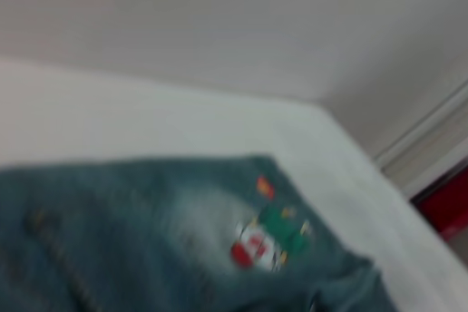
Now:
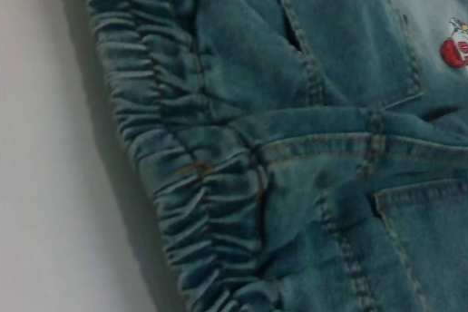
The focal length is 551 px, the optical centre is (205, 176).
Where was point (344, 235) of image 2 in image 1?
out of view
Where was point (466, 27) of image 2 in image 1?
[253, 223]
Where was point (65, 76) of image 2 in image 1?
out of view
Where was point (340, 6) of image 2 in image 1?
[124, 255]
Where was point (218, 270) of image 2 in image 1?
out of view
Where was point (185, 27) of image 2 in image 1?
out of view
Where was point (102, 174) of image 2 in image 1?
out of view
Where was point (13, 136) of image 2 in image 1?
out of view
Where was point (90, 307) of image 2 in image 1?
out of view
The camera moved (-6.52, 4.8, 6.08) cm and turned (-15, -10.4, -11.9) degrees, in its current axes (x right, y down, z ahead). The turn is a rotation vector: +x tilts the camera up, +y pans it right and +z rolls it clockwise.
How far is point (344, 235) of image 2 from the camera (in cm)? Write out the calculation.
Same point in image 1: out of view, so can't triangulate
Depth ≈ 26.0 cm
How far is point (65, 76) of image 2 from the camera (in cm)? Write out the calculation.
Same point in image 1: out of view, so can't triangulate
Depth ≈ 21.5 cm
